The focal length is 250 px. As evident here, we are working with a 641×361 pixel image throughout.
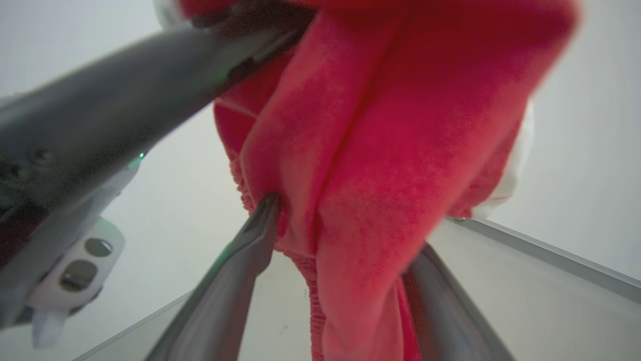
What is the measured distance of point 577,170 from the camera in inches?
21.74

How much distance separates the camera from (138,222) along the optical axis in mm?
537

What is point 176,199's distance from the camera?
1.893 ft

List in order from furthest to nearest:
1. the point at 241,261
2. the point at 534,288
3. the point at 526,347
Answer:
the point at 534,288, the point at 526,347, the point at 241,261

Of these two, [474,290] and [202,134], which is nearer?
[202,134]

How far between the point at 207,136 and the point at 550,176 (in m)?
0.849

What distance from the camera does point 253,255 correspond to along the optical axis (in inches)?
3.17

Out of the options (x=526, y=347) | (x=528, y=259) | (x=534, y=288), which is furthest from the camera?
(x=528, y=259)

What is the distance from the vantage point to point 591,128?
1.663ft

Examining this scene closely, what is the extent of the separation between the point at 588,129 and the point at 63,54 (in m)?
1.012

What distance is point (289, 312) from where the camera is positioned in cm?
66.0

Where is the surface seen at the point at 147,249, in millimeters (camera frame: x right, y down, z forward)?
(-406, 166, 570)

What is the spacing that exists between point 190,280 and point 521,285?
916 mm

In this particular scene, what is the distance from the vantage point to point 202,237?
0.656 metres

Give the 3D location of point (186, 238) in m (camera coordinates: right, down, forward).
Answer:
(-0.343, 0.152, 0.626)

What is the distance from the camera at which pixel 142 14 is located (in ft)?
1.405

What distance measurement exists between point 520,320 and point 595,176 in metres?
0.381

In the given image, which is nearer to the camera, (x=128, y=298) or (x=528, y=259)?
(x=128, y=298)

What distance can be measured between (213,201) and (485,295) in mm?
767

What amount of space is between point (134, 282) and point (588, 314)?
3.652 feet

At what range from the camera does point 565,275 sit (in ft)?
2.199

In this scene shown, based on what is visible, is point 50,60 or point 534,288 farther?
point 534,288

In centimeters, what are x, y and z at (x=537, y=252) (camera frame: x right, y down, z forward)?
(62.2, 20.9, 68.2)
